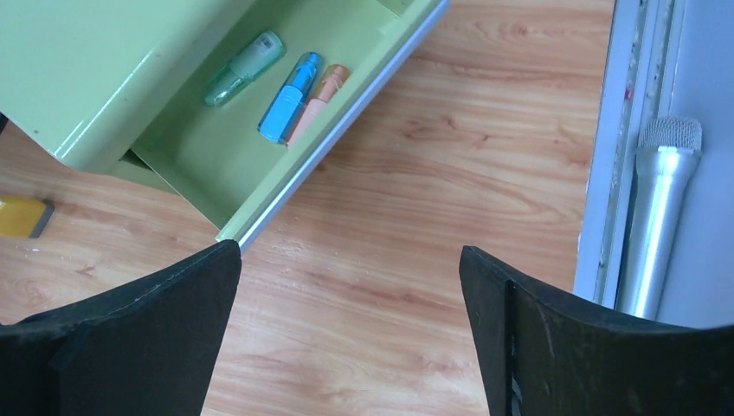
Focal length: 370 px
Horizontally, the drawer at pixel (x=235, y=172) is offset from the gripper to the left.
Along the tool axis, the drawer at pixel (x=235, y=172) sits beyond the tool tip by 14.6 cm.
